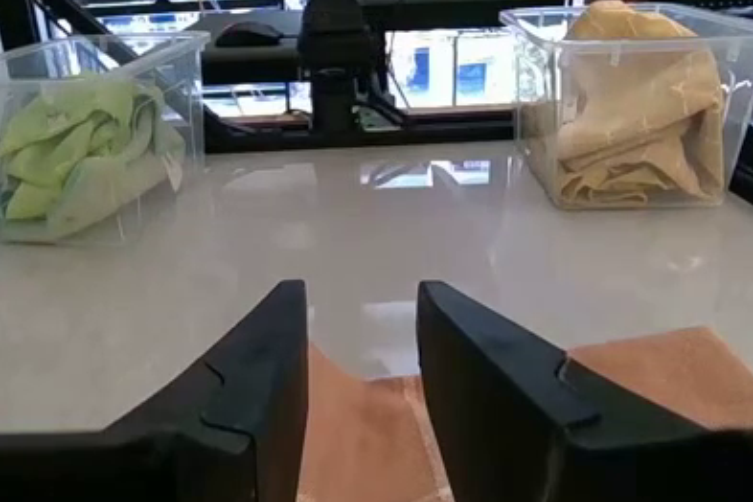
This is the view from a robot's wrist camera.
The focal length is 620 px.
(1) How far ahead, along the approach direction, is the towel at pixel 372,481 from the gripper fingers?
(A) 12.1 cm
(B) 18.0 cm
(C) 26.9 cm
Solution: A
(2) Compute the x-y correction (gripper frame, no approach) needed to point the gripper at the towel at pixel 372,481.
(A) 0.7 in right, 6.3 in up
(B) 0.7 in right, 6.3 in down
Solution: B
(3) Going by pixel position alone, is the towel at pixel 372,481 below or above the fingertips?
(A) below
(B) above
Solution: A
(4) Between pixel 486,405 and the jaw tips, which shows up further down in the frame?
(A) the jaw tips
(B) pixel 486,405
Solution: B
